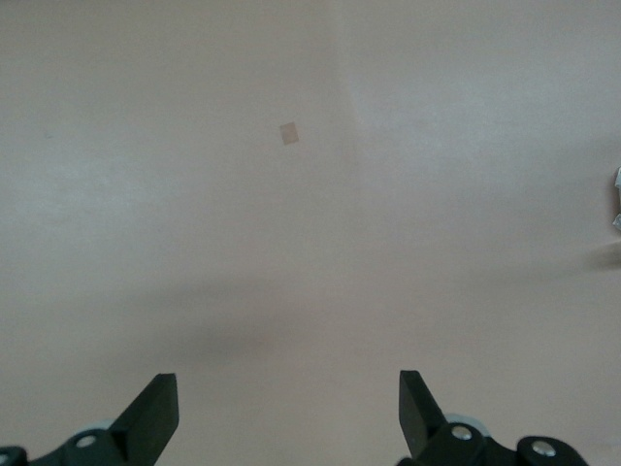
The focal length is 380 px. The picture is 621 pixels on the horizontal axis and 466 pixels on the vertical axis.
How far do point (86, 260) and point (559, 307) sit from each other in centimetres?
74.7

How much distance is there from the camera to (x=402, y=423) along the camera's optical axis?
146 millimetres

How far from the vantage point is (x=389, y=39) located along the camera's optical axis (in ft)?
1.79

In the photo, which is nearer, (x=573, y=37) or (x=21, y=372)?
(x=573, y=37)

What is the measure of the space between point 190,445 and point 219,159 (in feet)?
1.54

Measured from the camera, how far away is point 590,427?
0.60m

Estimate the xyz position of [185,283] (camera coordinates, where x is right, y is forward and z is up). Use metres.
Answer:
(-0.201, 0.592, -0.074)

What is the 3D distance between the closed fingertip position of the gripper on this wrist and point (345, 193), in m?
0.43

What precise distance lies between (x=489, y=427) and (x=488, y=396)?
53 millimetres

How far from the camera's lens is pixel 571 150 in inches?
21.91

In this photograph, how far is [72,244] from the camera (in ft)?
1.94

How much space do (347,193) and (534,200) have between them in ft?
0.93

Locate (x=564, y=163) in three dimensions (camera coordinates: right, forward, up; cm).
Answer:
(37.6, 55.9, 11.0)

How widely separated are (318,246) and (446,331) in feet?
0.80

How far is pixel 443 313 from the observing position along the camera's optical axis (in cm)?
58.7

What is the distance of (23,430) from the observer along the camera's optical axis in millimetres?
625

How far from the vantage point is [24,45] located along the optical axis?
560 millimetres

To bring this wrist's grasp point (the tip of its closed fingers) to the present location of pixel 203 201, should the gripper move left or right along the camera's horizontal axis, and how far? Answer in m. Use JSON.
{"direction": "left", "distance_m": 0.159}

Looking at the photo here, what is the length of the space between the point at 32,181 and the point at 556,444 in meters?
0.71

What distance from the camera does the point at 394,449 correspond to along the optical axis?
2.009ft

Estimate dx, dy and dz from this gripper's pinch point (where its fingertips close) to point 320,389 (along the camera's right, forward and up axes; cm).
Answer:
(2.2, 44.0, -18.4)

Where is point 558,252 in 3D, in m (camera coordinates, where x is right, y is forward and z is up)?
(0.376, 0.573, -0.024)

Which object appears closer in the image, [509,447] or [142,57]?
[142,57]

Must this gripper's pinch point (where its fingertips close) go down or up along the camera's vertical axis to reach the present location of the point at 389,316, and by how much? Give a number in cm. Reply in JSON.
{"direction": "down", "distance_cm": 6.1}

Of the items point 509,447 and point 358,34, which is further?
point 509,447
